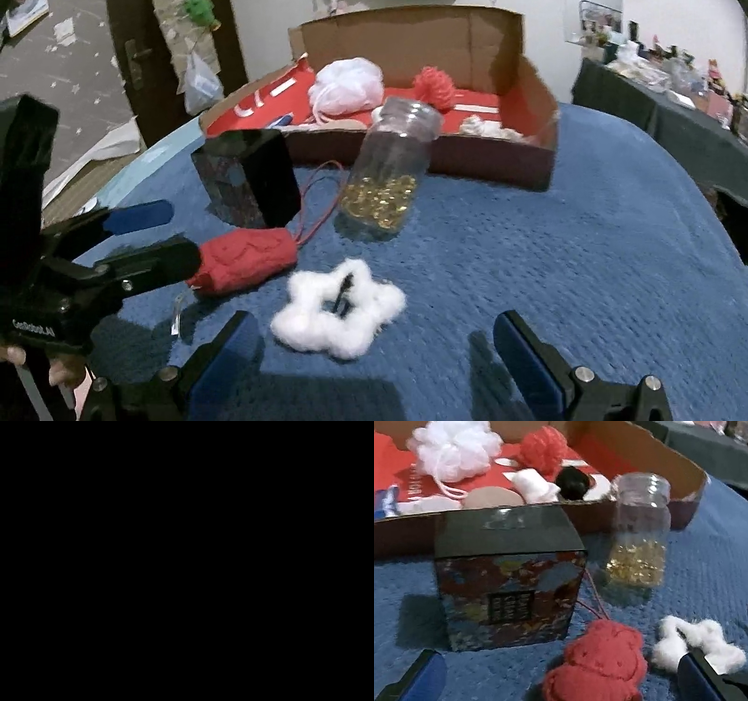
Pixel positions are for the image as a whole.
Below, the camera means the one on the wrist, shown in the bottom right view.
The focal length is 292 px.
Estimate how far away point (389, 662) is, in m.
0.132
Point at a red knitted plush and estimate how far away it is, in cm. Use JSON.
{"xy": [596, 686], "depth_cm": 11.6}
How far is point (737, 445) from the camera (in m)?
1.016
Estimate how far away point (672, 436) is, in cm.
80.2
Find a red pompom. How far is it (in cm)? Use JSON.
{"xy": [544, 447], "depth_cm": 31.4}
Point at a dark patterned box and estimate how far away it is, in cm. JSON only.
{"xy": [511, 591], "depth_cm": 13.0}
